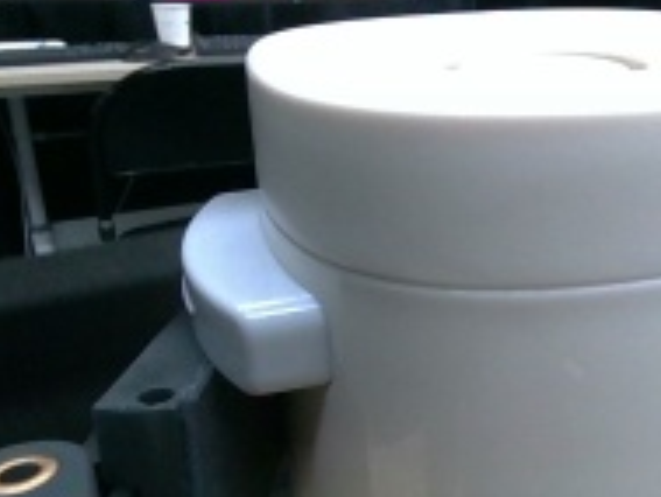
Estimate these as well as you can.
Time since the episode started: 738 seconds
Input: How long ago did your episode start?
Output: 738 seconds
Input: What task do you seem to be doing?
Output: possibly handling a white cylindrical object
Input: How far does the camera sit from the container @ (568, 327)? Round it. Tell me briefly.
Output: The container @ (568, 327) is at a depth of 6 centimeters.
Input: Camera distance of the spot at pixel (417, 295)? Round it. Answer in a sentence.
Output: The scene depth at the spot at pixel (417, 295) is 6 centimeters.
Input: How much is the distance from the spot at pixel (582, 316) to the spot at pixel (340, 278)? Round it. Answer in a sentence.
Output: The spot at pixel (582, 316) and the spot at pixel (340, 278) are 2 centimeters apart.
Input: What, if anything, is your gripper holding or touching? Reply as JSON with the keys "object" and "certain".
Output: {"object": "possibly the white cylindrical object", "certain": false}
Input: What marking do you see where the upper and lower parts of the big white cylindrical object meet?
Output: a thin horizontal seam line
